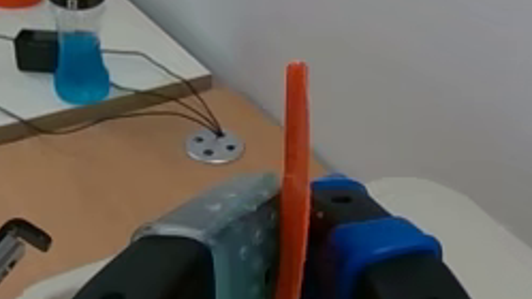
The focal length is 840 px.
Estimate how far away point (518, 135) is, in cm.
80.4
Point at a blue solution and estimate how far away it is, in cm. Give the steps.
Position in the image: (82, 75)
Edge pixels: (82, 33), (82, 103)
Size in pixels = 103 - 33 = 70 px
True size ≈ 8.9 cm
Distance from the camera = focal length · true size / size in pixels = 840 · 8.9 / 70 = 106.8 cm
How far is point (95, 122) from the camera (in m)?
1.059
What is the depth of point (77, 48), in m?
1.048
